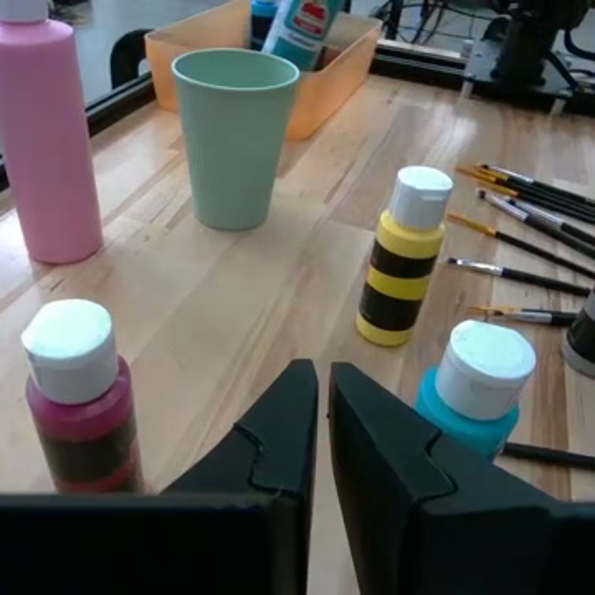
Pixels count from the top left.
### If a vertical crop line were drawn between the yellow-and-black banded bottle at [405, 253] and the light green cup, which side, left or right, should you keep to retain the yellow-and-black banded bottle at [405, 253]?
Right

### Moving rightward in the image from the light green cup, is the gripper heading away from or toward the yellow-and-black banded bottle at [405, 253]?
Toward

### If something were placed exactly halfway between the turquoise paint bottle at [466, 389] and the pink paint bottle at [23, 42], would it appear to the left of the turquoise paint bottle at [466, 389]?
Yes

### Suppose a gust pushed the pink paint bottle at [23, 42] rightward in the camera's view. Would that bring it nearer to the turquoise paint bottle at [466, 389] side to side?
Yes

